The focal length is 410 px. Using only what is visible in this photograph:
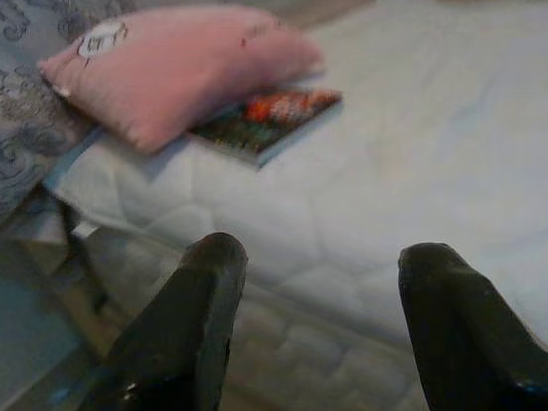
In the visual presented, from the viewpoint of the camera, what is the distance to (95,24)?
674 millimetres

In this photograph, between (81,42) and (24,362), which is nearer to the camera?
(81,42)

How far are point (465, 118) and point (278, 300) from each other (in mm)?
354

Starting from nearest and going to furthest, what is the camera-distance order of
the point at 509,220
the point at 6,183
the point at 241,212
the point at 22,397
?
1. the point at 509,220
2. the point at 241,212
3. the point at 6,183
4. the point at 22,397

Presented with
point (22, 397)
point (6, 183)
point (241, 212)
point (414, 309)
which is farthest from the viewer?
point (22, 397)

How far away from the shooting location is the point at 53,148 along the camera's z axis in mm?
595

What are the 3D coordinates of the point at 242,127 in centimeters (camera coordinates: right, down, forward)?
(-4.2, -10.6, 55.4)

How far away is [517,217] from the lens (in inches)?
14.66

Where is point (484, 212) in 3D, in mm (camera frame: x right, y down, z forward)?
(205, 7, 383)

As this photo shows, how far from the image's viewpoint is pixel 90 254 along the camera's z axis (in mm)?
628

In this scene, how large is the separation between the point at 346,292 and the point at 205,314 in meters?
0.329

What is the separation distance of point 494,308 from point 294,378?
0.467 meters

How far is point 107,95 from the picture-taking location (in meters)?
0.527

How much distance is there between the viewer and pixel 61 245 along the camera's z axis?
623 mm

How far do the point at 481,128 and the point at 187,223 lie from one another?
0.393m

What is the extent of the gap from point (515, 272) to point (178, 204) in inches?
14.26

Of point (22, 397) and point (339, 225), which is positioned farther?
point (22, 397)

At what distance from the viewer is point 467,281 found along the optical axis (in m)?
0.075

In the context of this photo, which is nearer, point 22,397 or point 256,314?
point 256,314

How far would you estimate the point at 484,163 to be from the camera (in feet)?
1.479

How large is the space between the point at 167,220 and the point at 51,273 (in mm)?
303

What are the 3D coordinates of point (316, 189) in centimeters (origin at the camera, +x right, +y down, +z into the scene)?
(4.7, -1.8, 44.5)

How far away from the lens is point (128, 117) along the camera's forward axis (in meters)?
0.514
